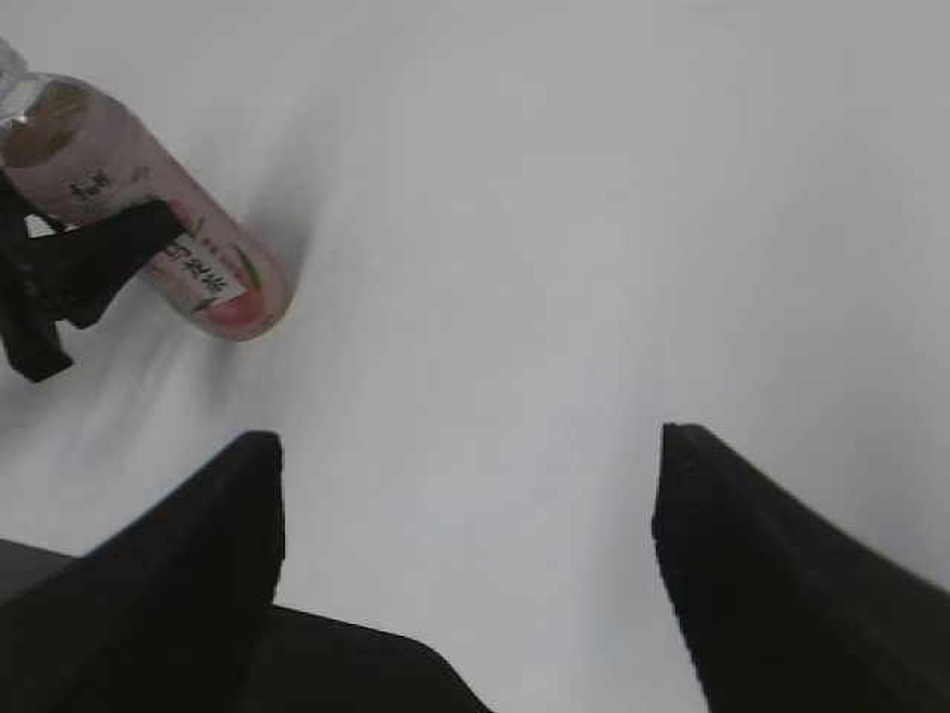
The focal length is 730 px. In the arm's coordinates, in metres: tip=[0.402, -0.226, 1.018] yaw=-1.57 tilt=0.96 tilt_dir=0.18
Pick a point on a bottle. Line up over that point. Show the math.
Bottle: at (80, 156)
Spot straight below the gripper: (599, 640)
Offset right in the picture ≈ -0.190 m
Offset up in the picture ≈ 0.186 m
Picture right, in the arm's axes = (cos(yaw), sin(yaw)) = (cos(-1.57), sin(-1.57)) = (0.001, -1.000)
Picture up, in the arm's axes = (-sin(yaw), cos(yaw)) = (1.000, 0.001)
Move = offset right · picture right + offset up · picture up = -0.190 · (0.001, -1.000) + 0.186 · (1.000, 0.001) = (0.186, 0.190) m
Target = tip + move = (0.402, -0.226) + (0.186, 0.190) = (0.588, -0.036) m
Length of the move = √(0.186² + 0.190²) = 0.266 m
Already lined up (within 0.02 m)? 0.266 ≥ 0.02, so no
